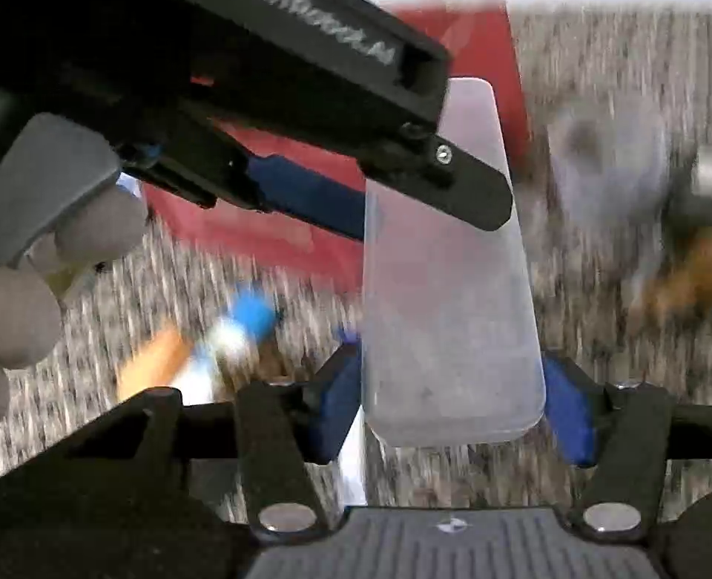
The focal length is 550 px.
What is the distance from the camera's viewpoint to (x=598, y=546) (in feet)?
0.170

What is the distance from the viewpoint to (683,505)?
0.200 meters

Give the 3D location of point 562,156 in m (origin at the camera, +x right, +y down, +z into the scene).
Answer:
(0.127, -0.081, 0.319)

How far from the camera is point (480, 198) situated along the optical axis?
0.132 meters

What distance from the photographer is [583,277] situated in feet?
1.046

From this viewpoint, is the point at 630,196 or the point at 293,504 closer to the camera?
the point at 293,504

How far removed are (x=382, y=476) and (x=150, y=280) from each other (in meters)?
0.310

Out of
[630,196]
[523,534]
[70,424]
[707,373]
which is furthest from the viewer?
[70,424]

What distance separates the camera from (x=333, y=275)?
0.390m

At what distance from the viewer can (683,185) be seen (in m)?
0.306

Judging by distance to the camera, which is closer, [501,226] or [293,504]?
[293,504]

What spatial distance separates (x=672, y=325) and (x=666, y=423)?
23.3 cm

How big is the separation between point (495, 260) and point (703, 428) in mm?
70

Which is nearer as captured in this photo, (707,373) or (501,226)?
(501,226)

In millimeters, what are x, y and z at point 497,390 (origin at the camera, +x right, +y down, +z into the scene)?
(31, 23, 120)

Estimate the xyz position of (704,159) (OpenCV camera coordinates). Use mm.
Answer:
(232, -84, 311)

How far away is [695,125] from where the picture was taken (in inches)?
14.48

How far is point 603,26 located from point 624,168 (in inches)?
13.62

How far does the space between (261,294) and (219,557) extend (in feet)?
1.223

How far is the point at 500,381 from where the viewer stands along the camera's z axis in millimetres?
121

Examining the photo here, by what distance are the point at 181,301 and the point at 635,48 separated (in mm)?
502

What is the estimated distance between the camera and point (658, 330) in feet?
0.895

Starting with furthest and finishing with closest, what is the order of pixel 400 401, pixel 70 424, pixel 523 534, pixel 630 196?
pixel 70 424, pixel 630 196, pixel 400 401, pixel 523 534
